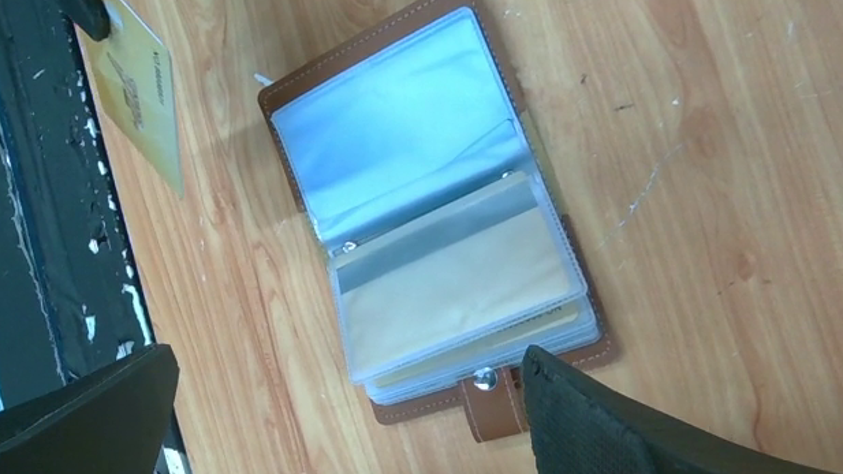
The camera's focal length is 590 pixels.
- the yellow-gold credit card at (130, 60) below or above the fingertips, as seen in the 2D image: above
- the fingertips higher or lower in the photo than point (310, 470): higher
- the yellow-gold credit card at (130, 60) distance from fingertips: 12 centimeters
